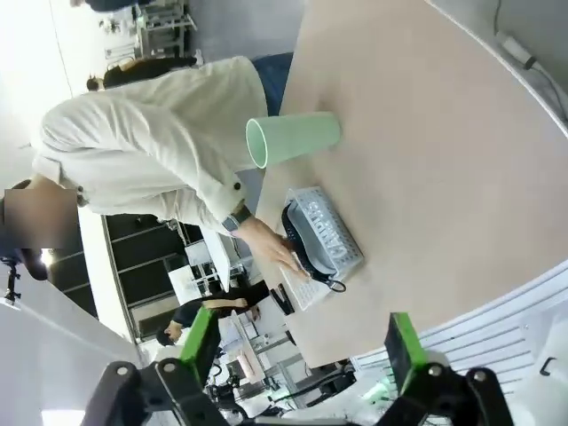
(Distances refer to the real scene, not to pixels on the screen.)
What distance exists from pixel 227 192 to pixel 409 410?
0.586 meters

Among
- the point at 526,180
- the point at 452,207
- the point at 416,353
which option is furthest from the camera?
the point at 452,207

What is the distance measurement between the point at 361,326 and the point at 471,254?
366mm

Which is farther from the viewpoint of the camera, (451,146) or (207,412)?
(451,146)

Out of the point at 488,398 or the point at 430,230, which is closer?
the point at 488,398

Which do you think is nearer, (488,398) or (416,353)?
(488,398)

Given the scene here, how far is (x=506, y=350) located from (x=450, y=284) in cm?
18.7

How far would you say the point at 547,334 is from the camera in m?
0.347

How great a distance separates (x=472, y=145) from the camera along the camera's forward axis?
1.116 feet

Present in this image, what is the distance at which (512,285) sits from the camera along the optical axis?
0.324 metres

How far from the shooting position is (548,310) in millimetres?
341

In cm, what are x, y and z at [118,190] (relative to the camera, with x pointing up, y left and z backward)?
(8.5, 42.0, -77.5)

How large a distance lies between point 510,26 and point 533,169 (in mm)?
933

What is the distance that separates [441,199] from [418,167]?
2.22 inches

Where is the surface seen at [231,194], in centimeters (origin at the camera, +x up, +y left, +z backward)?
(5.6, 9.5, -63.7)

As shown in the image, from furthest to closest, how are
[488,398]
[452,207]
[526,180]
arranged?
[452,207], [526,180], [488,398]

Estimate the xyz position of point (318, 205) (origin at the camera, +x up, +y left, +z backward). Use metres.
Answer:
(0.034, -0.075, -0.617)

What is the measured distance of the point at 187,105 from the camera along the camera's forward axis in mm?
703

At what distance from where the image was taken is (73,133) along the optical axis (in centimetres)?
59.8

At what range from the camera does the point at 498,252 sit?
1.122 feet

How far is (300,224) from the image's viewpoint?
0.638 metres

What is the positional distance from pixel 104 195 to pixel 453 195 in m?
0.795

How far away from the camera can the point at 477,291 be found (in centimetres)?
38.0
